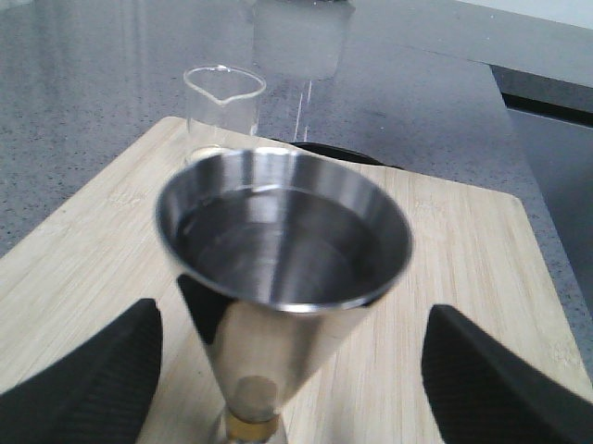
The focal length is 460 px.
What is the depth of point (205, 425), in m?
0.17
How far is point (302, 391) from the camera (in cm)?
18.7
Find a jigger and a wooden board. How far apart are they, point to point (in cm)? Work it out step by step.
Jigger: at (284, 244), depth ≈ 10.3 cm
Wooden board: at (94, 259), depth ≈ 22.6 cm
Difference in the image plane ≈ 9.9 cm
Depth difference = 22.6 - 10.3 = 12.3 cm
Total distance = √(difference in the image plane² + depth difference²) = √(9.9² + 12.3²) = 15.8 cm
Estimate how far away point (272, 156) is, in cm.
10.1
